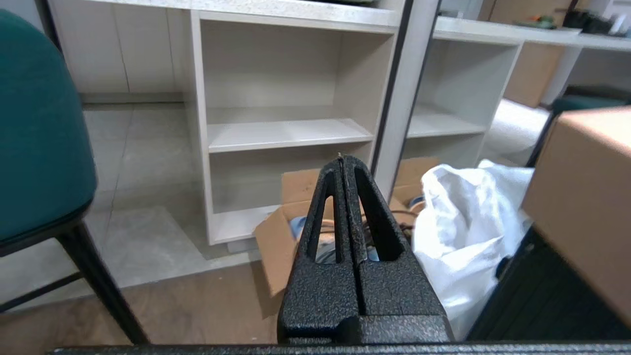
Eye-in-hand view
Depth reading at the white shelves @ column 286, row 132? 101.4 cm
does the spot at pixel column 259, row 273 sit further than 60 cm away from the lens Yes
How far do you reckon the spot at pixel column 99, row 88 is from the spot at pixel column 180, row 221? 156.3 cm
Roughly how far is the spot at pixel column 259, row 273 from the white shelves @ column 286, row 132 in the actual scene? 49.2 cm
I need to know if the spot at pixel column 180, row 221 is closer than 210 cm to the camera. Yes
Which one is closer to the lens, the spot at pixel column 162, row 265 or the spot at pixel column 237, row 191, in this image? The spot at pixel column 162, row 265
